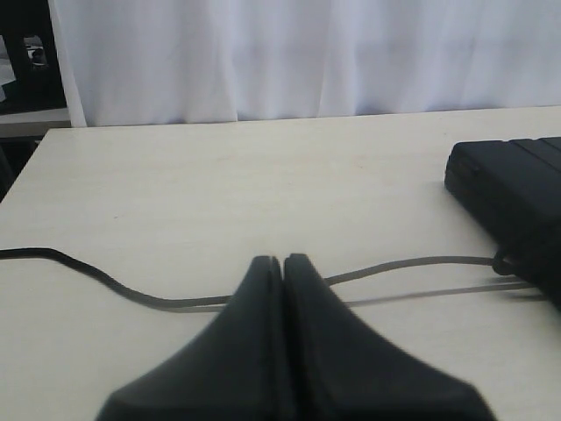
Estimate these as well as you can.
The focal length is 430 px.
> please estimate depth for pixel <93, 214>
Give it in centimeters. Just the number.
45.4
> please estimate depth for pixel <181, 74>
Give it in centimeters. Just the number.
61.3
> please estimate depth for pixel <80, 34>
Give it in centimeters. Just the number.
57.0
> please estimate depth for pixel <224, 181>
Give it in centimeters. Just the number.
52.0
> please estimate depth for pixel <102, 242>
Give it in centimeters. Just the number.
41.5
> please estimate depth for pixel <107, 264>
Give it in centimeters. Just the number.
38.9
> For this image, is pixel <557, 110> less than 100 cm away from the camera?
Yes
